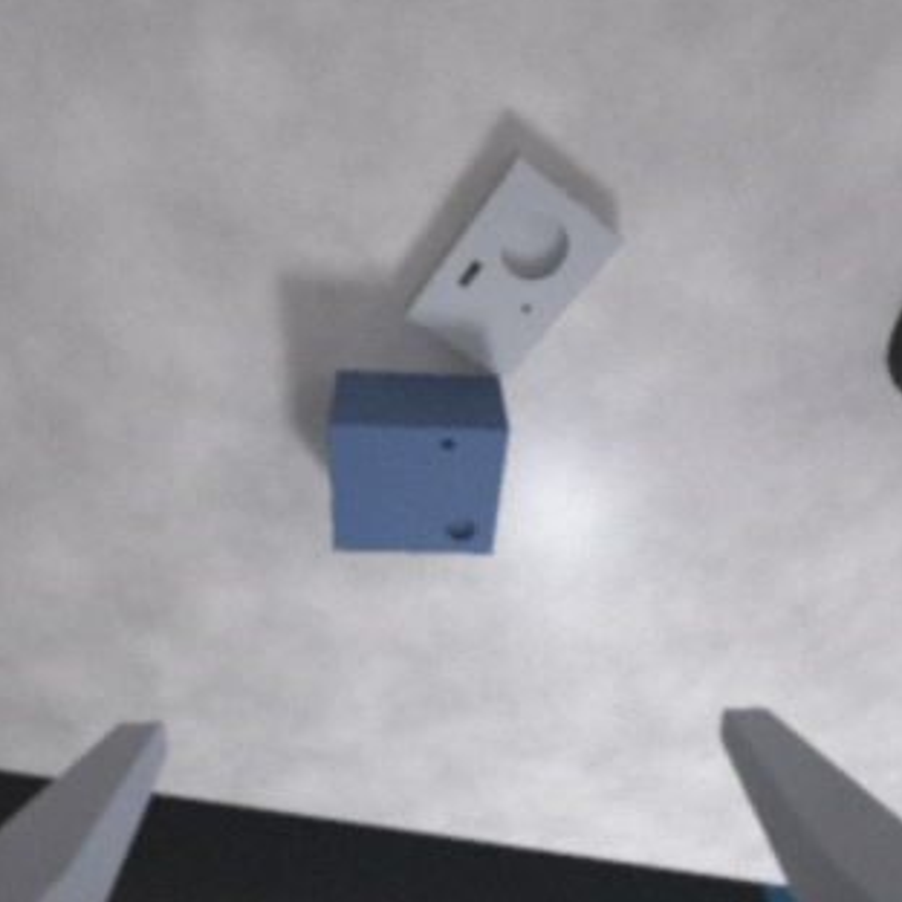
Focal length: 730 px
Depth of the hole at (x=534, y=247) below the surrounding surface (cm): 0.7 cm
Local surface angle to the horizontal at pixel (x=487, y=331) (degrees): 0°
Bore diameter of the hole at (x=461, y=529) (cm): 1.5 cm
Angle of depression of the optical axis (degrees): 55°
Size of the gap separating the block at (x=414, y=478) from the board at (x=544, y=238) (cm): 0.5 cm
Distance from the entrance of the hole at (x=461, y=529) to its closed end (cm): 0.5 cm
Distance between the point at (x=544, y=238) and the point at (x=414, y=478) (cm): 11.9 cm
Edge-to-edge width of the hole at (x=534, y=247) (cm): 2.9 cm
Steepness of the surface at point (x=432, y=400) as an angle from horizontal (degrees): 90°
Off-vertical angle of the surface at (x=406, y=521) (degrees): 90°
